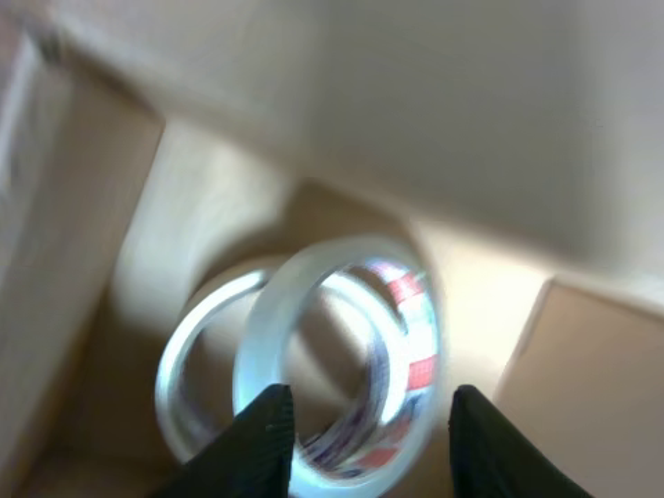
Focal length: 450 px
- i need the depth for the surface at (152,303)
[cm]
- 17.7 centimeters
- The surface at (111,435) to the surface at (358,379), how far in cm?
- 10.1 centimeters
- What's the range from the camera to the surface at (559,360) in cm?
- 18.9 centimeters
- Can you tell if the surface at (111,435) is closer to the camera than the surface at (461,375)? Answer yes or no.
- yes
